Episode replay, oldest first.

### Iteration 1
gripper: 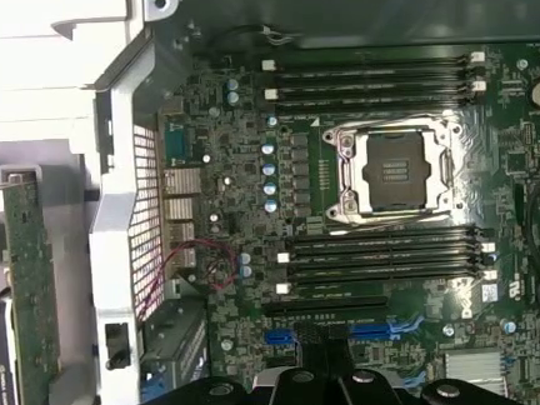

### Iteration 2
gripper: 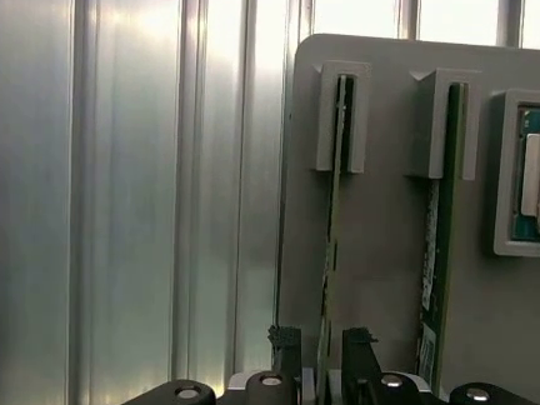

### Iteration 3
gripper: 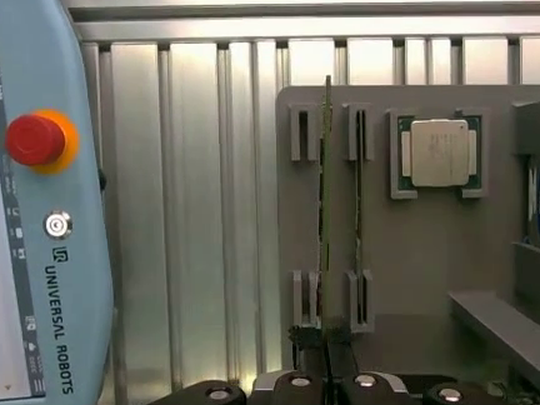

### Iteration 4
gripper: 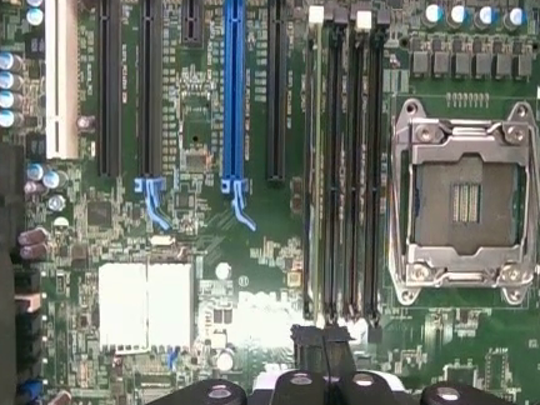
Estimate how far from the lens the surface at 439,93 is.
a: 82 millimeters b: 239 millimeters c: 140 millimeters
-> b: 239 millimeters
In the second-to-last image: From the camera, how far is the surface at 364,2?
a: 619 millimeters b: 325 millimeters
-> b: 325 millimeters
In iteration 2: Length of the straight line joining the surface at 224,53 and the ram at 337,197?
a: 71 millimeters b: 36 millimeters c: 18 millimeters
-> a: 71 millimeters
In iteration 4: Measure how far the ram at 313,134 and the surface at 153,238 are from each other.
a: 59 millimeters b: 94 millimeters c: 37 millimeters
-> b: 94 millimeters
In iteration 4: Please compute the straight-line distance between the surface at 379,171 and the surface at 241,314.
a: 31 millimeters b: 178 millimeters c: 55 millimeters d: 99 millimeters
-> d: 99 millimeters
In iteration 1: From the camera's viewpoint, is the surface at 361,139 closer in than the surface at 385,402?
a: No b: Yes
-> a: No
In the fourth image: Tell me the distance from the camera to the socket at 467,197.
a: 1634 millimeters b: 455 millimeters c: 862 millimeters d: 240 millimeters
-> d: 240 millimeters
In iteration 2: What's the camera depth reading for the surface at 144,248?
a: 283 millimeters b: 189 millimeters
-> b: 189 millimeters
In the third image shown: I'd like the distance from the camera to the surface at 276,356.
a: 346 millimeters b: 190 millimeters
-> a: 346 millimeters
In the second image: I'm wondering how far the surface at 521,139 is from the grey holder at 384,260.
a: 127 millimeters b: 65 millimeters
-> b: 65 millimeters
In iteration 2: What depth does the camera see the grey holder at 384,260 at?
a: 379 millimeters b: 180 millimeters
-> b: 180 millimeters
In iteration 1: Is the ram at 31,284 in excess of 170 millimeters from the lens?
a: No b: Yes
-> b: Yes
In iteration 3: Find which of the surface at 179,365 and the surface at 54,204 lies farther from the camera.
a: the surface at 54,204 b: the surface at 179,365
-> b: the surface at 179,365
